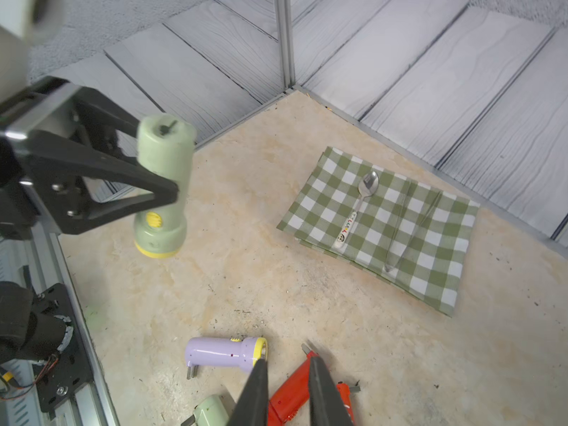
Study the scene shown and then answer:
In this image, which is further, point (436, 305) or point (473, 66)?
point (473, 66)

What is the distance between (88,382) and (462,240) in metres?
0.647

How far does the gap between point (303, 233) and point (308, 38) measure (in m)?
0.497

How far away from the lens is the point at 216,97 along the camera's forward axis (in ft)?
2.119

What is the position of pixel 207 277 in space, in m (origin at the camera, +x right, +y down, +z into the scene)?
(-0.141, 0.113, 0.440)

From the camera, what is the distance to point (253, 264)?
1.455 ft

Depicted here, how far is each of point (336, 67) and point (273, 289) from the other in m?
0.528

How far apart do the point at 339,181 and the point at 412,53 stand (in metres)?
0.260

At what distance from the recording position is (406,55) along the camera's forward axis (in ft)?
1.557

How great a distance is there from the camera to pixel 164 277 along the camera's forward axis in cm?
44.9

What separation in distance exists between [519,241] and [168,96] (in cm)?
76.6

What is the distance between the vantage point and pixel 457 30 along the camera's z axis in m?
0.397

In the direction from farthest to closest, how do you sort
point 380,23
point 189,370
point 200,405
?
point 380,23 > point 189,370 > point 200,405

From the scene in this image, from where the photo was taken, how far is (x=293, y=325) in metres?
0.381

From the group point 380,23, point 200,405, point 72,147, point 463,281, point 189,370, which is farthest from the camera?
point 380,23

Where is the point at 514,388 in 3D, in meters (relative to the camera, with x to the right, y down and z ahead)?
(0.315, 0.223, 0.303)

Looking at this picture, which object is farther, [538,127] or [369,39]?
[369,39]

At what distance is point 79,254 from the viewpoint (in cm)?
49.5

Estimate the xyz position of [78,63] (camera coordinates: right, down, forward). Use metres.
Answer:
(-0.373, -0.253, 0.460)

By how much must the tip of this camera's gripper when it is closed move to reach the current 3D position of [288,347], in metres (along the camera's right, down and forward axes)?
(0.005, 0.142, 0.272)

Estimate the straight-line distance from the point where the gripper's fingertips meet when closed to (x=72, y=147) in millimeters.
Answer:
157

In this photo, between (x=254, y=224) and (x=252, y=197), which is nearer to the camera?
(x=254, y=224)

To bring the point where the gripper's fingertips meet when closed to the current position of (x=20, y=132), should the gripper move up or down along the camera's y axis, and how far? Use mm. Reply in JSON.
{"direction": "up", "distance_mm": 94}

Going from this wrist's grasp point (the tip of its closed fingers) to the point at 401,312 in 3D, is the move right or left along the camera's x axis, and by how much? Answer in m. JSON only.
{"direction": "right", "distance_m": 0.186}

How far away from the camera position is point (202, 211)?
0.519m

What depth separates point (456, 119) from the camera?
1.485 feet

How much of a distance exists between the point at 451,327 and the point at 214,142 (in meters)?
0.614
